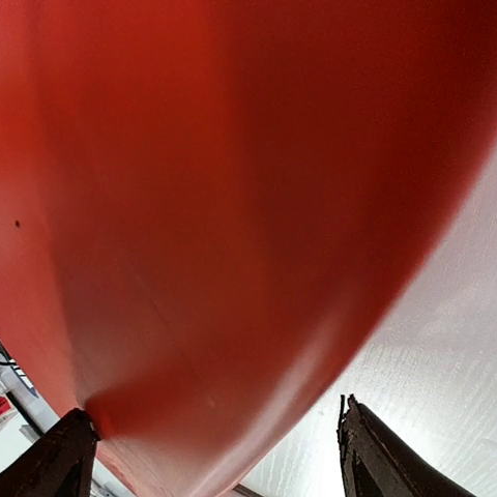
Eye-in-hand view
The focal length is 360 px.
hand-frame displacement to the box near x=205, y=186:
Left 0.1cm / up 6.9cm / forward 0.3cm
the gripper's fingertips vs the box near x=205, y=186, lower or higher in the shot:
Lower
